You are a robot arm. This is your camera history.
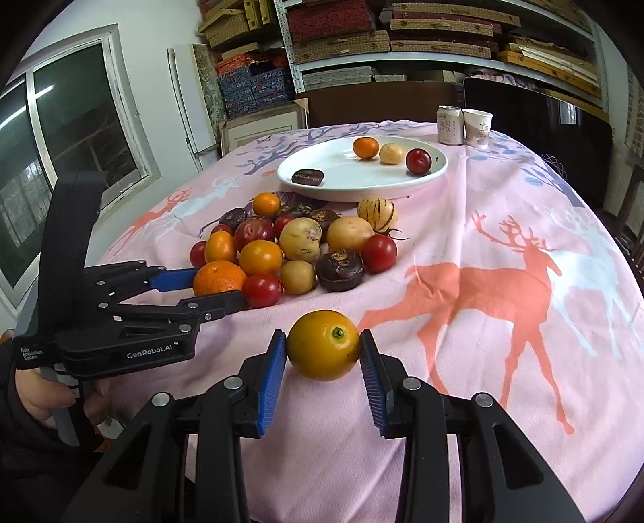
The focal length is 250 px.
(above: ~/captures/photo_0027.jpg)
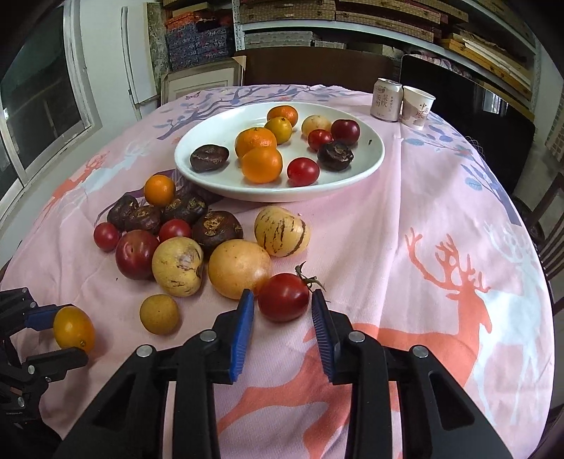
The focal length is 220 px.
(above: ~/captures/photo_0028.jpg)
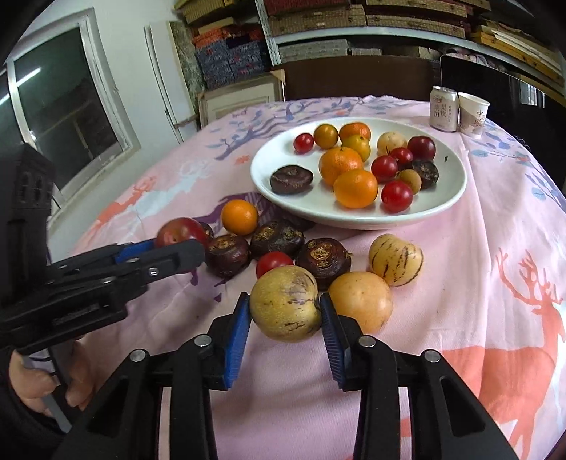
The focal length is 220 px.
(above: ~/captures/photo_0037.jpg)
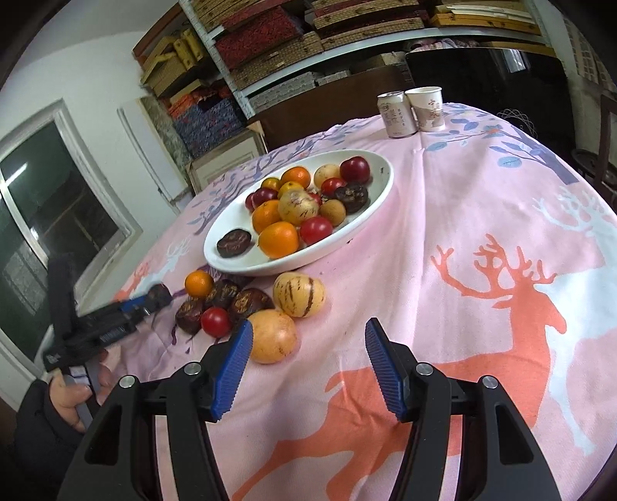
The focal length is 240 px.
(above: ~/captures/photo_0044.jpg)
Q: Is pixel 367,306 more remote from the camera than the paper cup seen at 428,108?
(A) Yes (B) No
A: B
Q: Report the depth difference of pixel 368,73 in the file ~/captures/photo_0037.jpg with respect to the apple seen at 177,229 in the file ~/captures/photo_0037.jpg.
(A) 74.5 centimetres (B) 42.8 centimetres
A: A
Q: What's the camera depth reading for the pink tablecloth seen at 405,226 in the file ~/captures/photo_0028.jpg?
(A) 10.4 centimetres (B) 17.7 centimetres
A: B
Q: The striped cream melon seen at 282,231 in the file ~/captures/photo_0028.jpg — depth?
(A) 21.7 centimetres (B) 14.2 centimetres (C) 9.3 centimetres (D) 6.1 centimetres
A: B
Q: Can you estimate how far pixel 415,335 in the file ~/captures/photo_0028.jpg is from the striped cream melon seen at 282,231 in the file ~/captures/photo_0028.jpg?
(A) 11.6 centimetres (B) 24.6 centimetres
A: A
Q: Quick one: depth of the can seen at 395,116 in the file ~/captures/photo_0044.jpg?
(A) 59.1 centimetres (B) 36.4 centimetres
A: B
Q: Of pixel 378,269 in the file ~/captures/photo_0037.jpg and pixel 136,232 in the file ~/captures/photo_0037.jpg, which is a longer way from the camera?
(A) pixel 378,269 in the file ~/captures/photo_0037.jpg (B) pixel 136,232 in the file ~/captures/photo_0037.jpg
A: B
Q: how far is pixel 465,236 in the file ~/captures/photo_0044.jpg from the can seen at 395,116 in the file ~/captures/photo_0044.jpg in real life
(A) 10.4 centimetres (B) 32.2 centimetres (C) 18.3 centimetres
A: B
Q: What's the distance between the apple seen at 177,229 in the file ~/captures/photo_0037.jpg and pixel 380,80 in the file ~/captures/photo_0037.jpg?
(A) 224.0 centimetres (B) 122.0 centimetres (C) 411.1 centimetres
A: B
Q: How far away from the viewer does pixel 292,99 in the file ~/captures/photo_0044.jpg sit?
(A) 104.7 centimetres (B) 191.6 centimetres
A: A
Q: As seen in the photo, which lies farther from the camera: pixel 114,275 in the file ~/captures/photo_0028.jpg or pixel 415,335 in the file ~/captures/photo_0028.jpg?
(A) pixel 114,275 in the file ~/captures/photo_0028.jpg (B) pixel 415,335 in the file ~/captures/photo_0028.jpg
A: A
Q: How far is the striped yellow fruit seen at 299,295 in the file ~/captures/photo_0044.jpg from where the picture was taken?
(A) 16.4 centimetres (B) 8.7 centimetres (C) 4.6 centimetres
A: A
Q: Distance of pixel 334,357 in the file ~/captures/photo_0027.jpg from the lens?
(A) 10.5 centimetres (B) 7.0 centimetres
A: A
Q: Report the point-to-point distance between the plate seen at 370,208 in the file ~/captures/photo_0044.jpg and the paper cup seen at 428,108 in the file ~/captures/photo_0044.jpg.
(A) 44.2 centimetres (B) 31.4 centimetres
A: B
